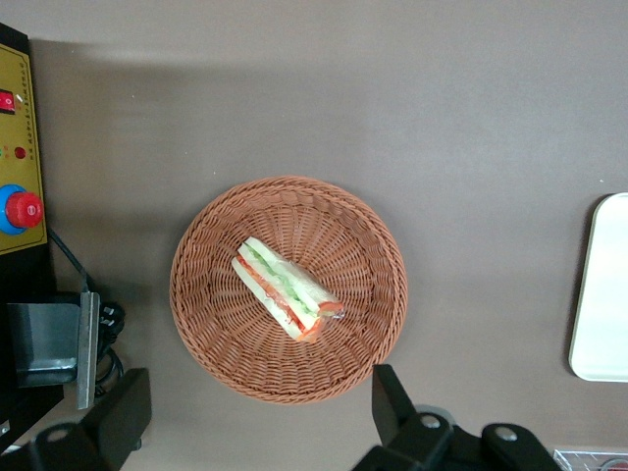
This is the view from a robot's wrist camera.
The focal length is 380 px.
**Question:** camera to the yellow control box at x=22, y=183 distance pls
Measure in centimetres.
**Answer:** 45.8 cm.

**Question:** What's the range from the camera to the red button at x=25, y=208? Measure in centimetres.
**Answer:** 44.1 cm.

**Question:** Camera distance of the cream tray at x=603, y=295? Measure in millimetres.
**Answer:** 520 mm.

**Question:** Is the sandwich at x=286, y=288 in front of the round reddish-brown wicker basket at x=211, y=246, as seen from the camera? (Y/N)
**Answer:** Y.

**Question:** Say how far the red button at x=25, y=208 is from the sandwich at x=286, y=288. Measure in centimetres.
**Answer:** 32.0 cm.

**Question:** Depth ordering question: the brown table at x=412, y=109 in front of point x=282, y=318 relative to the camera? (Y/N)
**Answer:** N.

